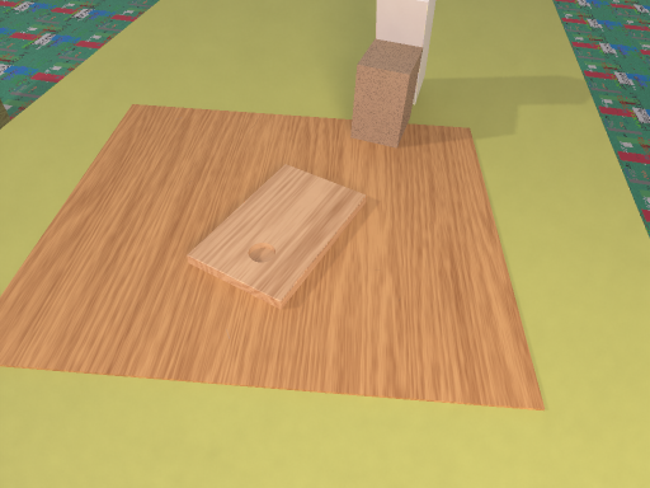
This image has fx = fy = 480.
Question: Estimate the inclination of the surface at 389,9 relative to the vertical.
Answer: 21°

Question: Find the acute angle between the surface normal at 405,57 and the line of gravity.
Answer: 0°

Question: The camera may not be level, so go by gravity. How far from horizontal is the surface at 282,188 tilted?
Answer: 0°

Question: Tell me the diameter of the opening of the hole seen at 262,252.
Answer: 0.7 in

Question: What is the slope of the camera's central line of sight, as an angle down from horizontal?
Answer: 46°

